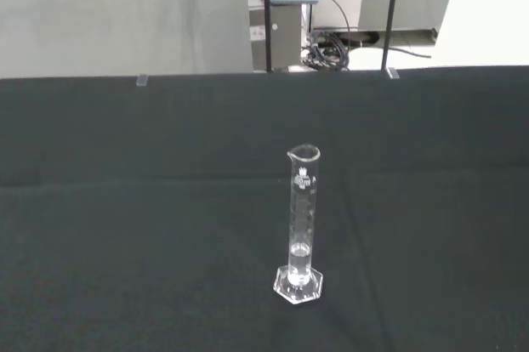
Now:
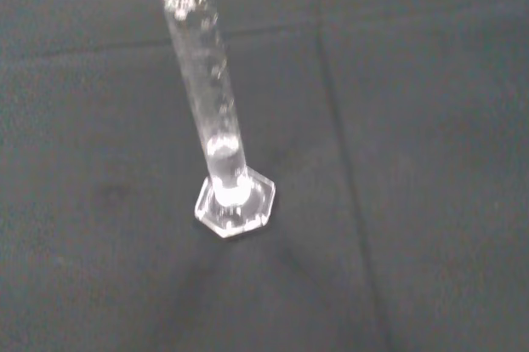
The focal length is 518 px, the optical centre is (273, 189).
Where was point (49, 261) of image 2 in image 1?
[185, 312]
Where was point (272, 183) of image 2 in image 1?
[321, 274]
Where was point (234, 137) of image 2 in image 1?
[308, 245]
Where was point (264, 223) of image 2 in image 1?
[318, 297]
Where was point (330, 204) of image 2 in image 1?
[357, 288]
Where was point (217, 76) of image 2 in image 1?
[311, 214]
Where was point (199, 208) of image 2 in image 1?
[276, 286]
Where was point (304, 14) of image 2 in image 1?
[332, 161]
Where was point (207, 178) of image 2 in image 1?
[280, 268]
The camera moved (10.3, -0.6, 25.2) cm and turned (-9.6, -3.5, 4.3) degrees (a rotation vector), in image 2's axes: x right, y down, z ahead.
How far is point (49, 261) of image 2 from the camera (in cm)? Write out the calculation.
Match in image 1: (185, 312)
Lens distortion: small
Without the rotation = (185, 312) rotated by (9.6, 3.5, -4.3) degrees = (225, 227)
Shift in x = 225 - 49 = 176 px
Pixels from centre = 225 - 273 = -48 px
Depth = (focal length * move right - pixels from centre * move ahead) / shift = (518 * 10.3 - (-48) * 25.2) / 176 = (5335.4 - (-1209.6)) / 176 = 6545 / 176 = 37.2 cm
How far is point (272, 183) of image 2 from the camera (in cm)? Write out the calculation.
Match in image 1: (321, 274)
Lens distortion: small
Without the rotation = (321, 274) rotated by (9.6, 3.5, -4.3) degrees = (355, 182)
Shift in x = 355 - 272 = 83 px
Pixels from centre = 355 - 273 = 82 px
Depth = (focal length * move right - pixels from centre * move ahead) / shift = (518 * 10.3 - 82 * 25.2) / 83 = (5335.4 - 2066.4) / 83 = 3269 / 83 = 39.4 cm
